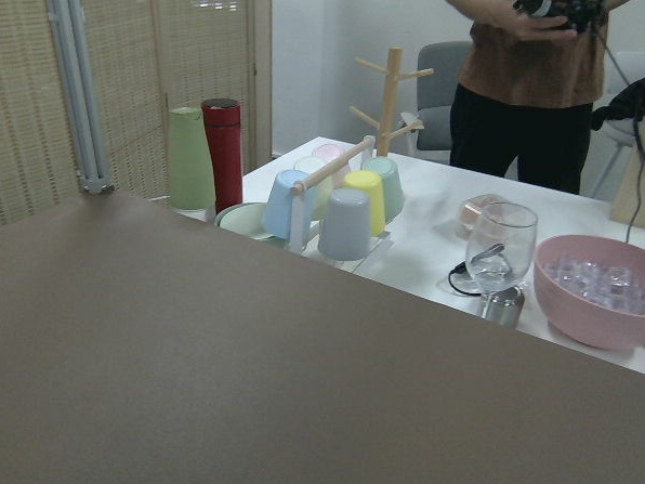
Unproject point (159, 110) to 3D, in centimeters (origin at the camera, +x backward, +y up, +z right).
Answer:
(-156.5, 40.8, -50.7)

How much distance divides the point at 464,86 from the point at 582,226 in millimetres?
613

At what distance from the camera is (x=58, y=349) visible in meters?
0.485

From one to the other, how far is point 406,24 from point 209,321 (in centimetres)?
218.7

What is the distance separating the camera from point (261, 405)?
438 mm

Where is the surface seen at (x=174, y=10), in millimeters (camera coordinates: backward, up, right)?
(-1493, 688, -439)

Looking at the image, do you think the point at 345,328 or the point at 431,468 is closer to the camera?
the point at 431,468

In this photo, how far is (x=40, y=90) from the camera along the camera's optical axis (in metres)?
1.126

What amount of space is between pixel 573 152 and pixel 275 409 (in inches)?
49.92

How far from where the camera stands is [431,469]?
392 mm

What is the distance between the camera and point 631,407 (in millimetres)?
455

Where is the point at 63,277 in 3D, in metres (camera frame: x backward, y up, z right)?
(-0.585, -0.042, -0.303)

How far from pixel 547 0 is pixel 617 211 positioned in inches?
18.97

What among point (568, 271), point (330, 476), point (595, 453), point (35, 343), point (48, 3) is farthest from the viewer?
point (568, 271)

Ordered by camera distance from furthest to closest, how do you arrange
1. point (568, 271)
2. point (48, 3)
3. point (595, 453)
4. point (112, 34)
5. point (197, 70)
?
point (197, 70)
point (112, 34)
point (568, 271)
point (48, 3)
point (595, 453)

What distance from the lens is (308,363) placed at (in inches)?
19.12

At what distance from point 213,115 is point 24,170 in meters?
0.637

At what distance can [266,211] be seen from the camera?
29.20 inches

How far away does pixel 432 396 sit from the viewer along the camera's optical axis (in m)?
0.456

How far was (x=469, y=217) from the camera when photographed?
89.7 cm

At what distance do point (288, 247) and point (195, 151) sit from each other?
0.198 meters

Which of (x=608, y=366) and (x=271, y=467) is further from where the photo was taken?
(x=608, y=366)
